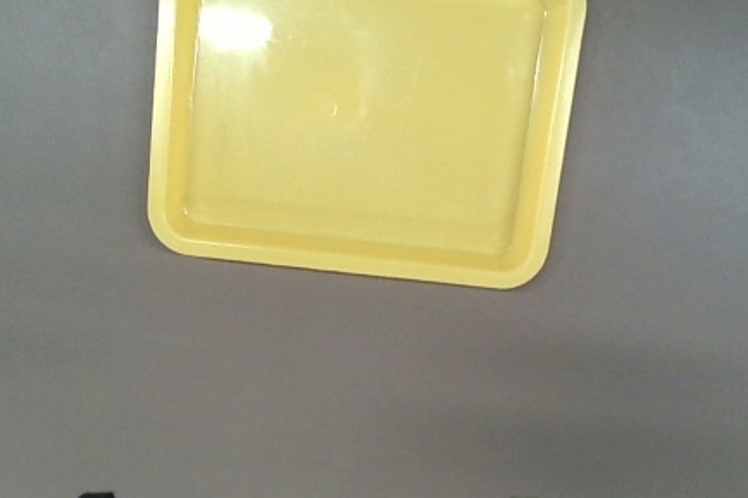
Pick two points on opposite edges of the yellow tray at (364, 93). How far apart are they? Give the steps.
Real size ≈ 33.4 cm
Opposite edges: (156, 81), (565, 126)
Size in pixels = sqrt((565 - 156)^2 + (126 - 81)^2) = 411 px
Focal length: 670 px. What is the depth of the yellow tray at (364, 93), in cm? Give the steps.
Depth = focal length * real size / size in pixels = 670 * 33.4 / 411 = 54.4 cm
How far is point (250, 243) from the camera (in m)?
0.559
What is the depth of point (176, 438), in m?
0.608
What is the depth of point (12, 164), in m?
0.567
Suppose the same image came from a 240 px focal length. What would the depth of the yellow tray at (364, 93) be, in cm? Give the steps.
Depth = focal length * real size / size in pixels = 240 * 33.4 / 411 = 19.5 cm
